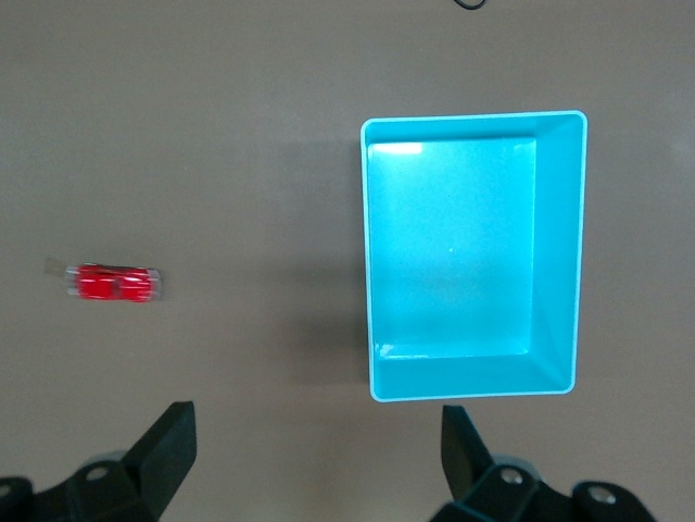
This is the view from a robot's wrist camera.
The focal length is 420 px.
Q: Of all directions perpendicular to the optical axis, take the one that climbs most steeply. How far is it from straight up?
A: approx. 81 deg
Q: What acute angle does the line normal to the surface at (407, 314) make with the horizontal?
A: approx. 90 deg
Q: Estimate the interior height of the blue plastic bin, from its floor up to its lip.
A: approx. 9.8 cm
